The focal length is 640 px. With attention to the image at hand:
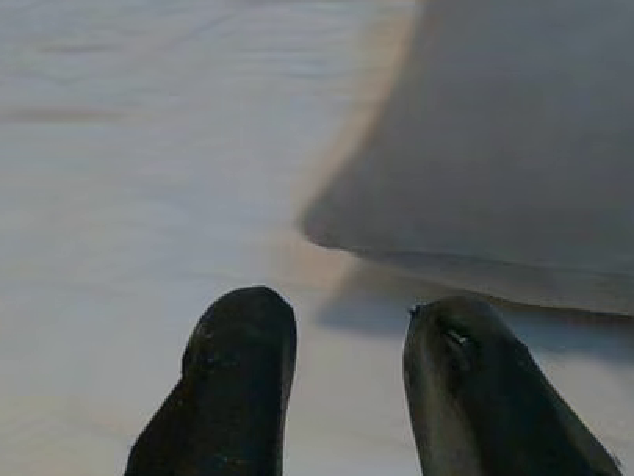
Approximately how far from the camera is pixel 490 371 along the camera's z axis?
0.243ft

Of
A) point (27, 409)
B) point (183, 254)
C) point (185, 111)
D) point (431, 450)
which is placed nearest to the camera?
point (431, 450)

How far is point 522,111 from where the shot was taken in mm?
249

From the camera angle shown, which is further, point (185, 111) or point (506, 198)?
point (185, 111)

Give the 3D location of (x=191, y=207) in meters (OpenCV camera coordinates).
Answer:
(-0.083, -0.020, 0.420)

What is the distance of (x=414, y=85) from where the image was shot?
284 mm

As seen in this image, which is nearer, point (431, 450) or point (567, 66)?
point (431, 450)

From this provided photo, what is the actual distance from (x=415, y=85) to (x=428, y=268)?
0.080 m

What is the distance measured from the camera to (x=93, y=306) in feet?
1.187

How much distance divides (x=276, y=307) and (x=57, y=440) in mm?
253

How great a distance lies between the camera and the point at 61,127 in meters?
0.521

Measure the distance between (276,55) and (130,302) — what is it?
293 mm

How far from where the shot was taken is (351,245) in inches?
10.96

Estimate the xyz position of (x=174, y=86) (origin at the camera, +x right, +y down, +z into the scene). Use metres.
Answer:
(-0.122, -0.128, 0.545)

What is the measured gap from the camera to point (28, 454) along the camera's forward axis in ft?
0.959

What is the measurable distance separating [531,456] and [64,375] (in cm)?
30.9

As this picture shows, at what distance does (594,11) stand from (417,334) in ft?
0.714

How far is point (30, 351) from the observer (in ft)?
1.119

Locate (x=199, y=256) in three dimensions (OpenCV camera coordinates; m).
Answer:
(-0.071, 0.011, 0.383)

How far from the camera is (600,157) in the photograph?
237 mm

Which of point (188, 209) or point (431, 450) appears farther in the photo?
point (188, 209)

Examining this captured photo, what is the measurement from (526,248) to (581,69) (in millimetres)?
70

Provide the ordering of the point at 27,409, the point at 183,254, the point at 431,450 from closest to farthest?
the point at 431,450
the point at 27,409
the point at 183,254
